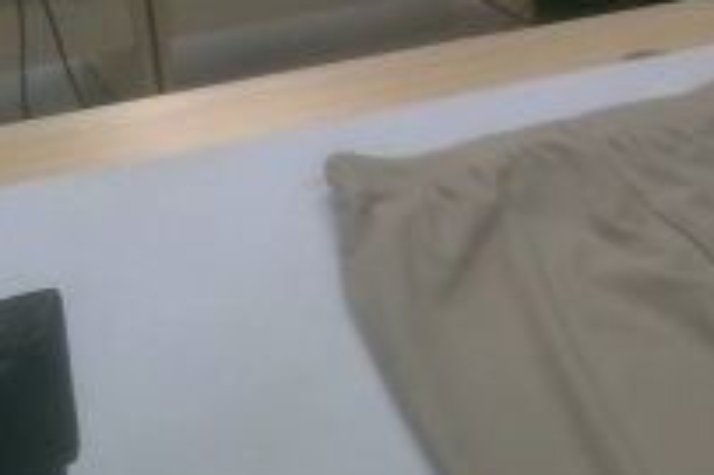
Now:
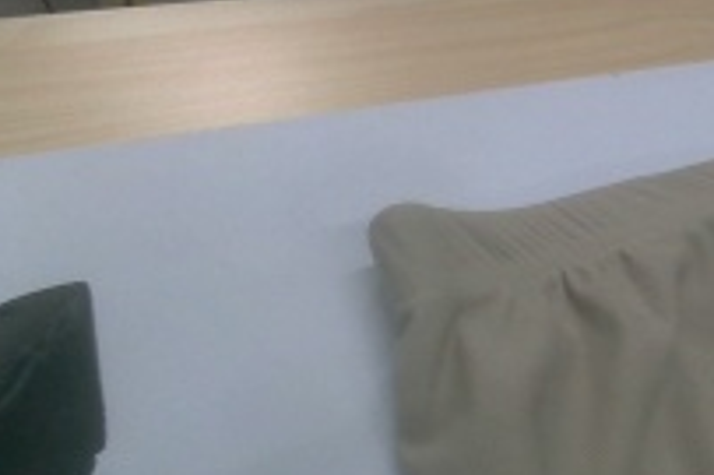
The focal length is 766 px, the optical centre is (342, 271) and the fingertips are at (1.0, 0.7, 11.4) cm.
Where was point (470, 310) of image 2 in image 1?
[379, 199]
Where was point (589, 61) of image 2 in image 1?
[486, 86]
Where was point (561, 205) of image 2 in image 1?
[438, 150]
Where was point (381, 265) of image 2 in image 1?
[334, 190]
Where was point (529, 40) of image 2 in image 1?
[445, 79]
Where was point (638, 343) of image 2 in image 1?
[472, 202]
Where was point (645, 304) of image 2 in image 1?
[480, 188]
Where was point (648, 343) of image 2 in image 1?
[479, 203]
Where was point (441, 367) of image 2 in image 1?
[362, 226]
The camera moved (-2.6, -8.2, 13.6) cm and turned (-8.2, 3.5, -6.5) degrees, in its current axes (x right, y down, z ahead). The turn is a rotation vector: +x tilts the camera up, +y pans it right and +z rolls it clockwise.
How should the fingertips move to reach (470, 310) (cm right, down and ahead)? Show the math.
Match in image 1: (379, 199)
Lens distortion: small
Without the rotation = (379, 199) rotated by (8.2, -3.5, 6.5) degrees = (347, 89)
Shift in y = 89 - 310 = -221 px
Pixels from centre = 89 - 271 = -182 px
Depth = (focal length × move down - pixels from centre × move ahead) / shift = (766 × (-8.2) - (-182) × 13.6) / (-221) = (-6281.2 - (-2475.2)) / (-221) = -3806 / (-221) = 17.2 cm
Right of the camera = (x - centre x) × depth / focal length = (470 - 342) × 17.2 / 766 = 2.9 cm
Down from the camera = (y - centre y) × depth / focal length = (310 - 271) × 17.2 / 766 = 0.9 cm
Offset = (right, down, depth) - fingertips = (2.9, 0.9, 17.2) - (1.0, 0.7, 11.4) = (1.9, 0.2, 5.8) cm
Between the fingers? no
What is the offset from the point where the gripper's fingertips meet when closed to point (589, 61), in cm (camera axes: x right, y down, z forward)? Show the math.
Match in image 1: (486, 86)
Lens distortion: small
Without the rotation = (486, 86) rotated by (8.2, -3.5, 6.5) degrees = (470, -16)
Shift in x = 470 - 589 = -119 px
Pixels from centre = 470 - 342 = 128 px
Depth = (focal length × move right - pixels from centre × move ahead) / shift = (766 × (-2.6) - 128 × 13.6) / (-119) = (-1991.6 - 1740.8) / (-119) = -3732.4 / (-119) = 31.4 cm
Right of the camera = (x - centre x) × depth / focal length = (589 - 342) × 31.4 / 766 = 10.1 cm
Down from the camera = (y - centre y) × depth / focal length = (61 - 271) × 31.4 / 766 = -8.6 cm
Offset = (right, down, depth) - fingertips = (10.1, -8.6, 31.4) - (1.0, 0.7, 11.4) = (9.1, -9.3, 20.0) cm
Between the fingers? no
